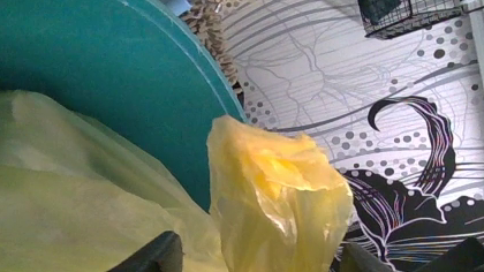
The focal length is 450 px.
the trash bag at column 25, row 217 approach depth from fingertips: 4 cm
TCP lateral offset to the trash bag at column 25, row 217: 11 cm to the left
